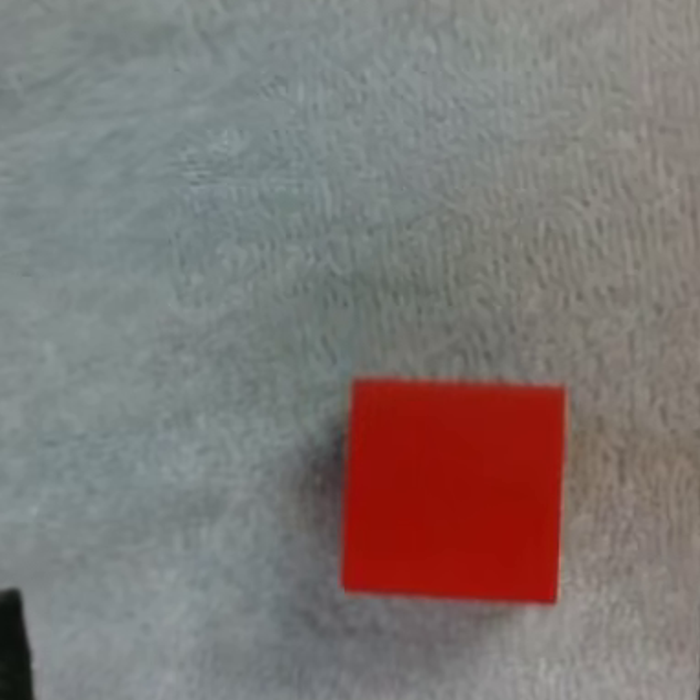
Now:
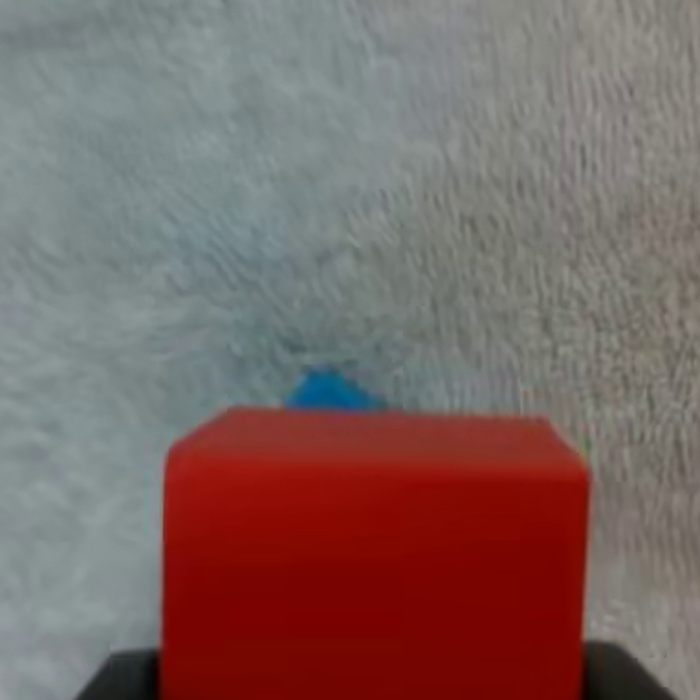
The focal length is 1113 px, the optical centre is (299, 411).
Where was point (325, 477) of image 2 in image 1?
moved
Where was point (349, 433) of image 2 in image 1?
moved
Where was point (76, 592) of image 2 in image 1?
out of view
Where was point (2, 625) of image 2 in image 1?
out of view
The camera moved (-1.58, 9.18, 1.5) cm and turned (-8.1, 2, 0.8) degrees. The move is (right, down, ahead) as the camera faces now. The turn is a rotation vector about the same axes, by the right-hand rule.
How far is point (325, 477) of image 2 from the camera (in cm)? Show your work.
Match in image 1: it moved, so can't triangulate
Depth by eye: about 9.9 cm
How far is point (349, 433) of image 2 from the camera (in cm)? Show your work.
Match in image 1: it moved, so can't triangulate
Depth by eye: about 11.8 cm
